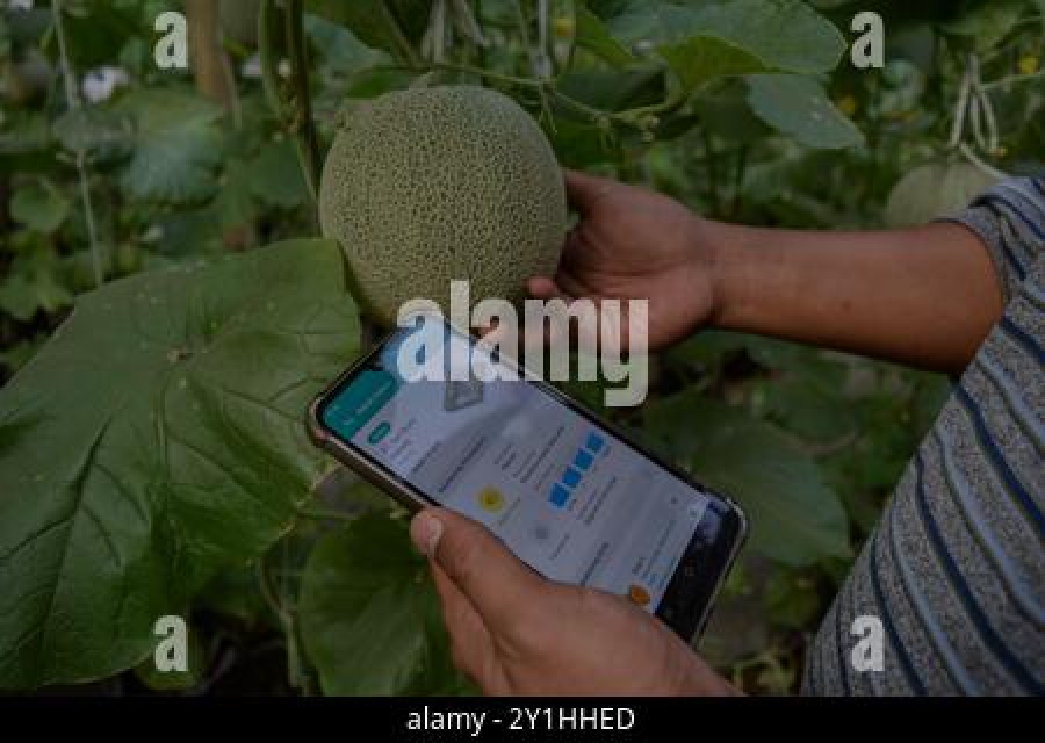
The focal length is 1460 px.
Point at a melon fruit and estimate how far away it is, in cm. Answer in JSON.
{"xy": [442, 198], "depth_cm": 76.7}
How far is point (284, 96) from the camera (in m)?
0.786
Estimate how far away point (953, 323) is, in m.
0.943
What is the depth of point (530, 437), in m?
0.838
